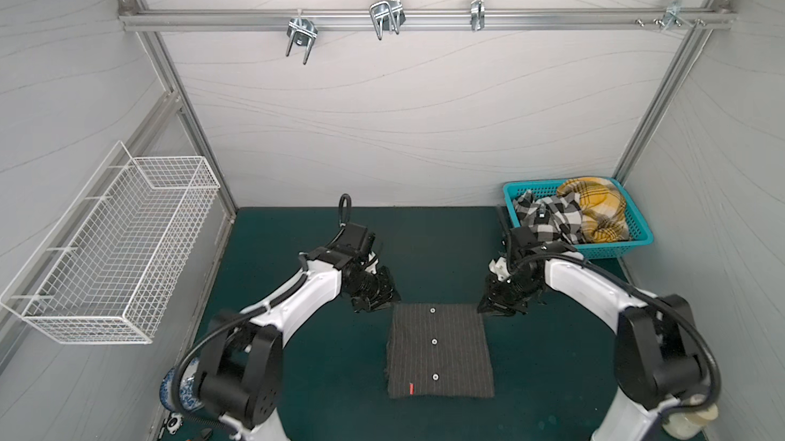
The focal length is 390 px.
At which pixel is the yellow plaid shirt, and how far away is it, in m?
(602, 204), 1.084 m
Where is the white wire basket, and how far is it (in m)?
(110, 269), 0.697 m
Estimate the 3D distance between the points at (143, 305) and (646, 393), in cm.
71.3
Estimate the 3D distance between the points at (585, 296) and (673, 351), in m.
0.130
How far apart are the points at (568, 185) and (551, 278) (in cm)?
60.0
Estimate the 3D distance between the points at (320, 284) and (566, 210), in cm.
79.0
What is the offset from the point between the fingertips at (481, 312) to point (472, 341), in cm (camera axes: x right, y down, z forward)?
-2.1, 7.0, 0.4
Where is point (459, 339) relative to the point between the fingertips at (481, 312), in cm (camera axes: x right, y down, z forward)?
-5.2, 6.5, 0.4
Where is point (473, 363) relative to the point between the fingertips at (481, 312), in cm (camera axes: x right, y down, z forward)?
-2.5, 10.9, -3.5
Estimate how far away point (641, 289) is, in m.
1.105
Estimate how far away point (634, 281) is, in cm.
112.9
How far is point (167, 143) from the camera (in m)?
0.954
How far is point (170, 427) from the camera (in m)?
0.811
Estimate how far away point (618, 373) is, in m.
0.539
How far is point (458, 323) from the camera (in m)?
0.960
